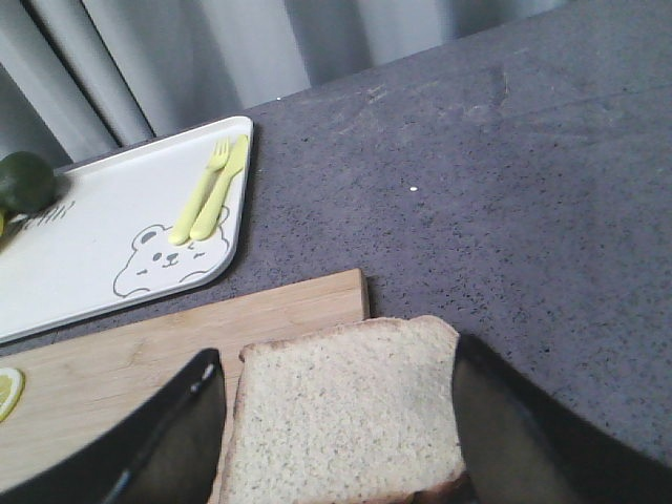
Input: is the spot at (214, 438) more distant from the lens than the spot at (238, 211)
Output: No.
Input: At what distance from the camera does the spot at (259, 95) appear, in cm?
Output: Approx. 70.2 centimetres.
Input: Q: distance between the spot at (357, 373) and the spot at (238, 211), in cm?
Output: Approx. 23.2 centimetres.
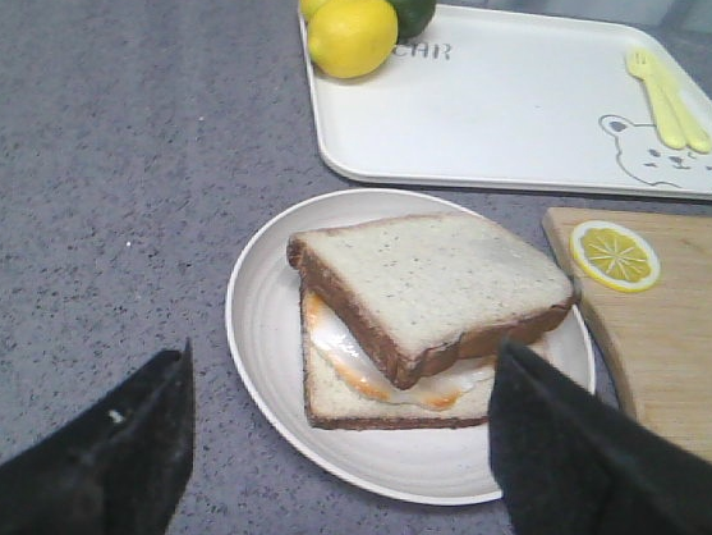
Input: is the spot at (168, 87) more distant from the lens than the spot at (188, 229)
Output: Yes.
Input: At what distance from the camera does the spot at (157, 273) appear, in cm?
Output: Approx. 35.8 centimetres.
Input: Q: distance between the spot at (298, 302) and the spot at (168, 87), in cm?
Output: Approx. 22.5 centimetres.
